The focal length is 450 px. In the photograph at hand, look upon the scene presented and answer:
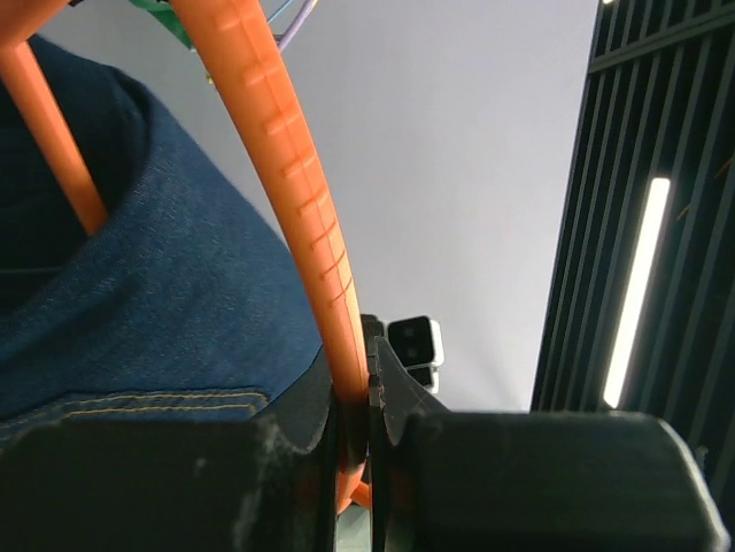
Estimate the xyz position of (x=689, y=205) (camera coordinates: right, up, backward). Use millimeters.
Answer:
(1235, 281, -1714)

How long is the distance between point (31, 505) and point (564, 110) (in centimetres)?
88.3

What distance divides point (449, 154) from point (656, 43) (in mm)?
1693

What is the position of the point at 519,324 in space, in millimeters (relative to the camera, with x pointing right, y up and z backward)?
(301, -92, -896)

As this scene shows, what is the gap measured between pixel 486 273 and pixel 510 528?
0.861m

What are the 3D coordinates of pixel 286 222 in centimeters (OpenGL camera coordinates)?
(-1.5, 1.0, -8.3)

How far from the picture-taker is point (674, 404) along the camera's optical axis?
178.1cm

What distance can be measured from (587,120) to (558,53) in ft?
5.786

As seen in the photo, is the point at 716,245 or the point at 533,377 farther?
the point at 716,245

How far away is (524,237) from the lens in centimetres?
84.2

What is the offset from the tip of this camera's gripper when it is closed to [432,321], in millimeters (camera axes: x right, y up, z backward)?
(58, -19, -239)

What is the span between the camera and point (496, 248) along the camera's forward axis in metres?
0.847

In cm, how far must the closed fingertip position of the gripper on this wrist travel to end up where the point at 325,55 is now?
69.4

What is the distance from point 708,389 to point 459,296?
138.3 centimetres

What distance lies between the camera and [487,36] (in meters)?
0.736

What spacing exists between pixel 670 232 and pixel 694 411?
28.41 inches

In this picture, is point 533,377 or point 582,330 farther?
point 582,330

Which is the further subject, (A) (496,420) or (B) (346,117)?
(B) (346,117)

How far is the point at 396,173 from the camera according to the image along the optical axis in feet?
2.605

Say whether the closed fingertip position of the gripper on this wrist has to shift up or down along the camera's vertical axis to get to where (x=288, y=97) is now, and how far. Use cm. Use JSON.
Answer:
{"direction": "up", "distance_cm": 4.9}

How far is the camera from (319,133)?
0.763m

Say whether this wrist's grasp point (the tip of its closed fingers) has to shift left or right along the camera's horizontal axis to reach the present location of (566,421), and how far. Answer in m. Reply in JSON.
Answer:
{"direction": "right", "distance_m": 0.019}

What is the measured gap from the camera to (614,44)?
2133 mm

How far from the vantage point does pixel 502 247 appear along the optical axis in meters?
0.847

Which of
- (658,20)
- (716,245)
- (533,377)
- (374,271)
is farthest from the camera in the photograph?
(658,20)

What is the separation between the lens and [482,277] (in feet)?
2.836

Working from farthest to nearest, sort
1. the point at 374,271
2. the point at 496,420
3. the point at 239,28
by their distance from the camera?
the point at 374,271, the point at 239,28, the point at 496,420
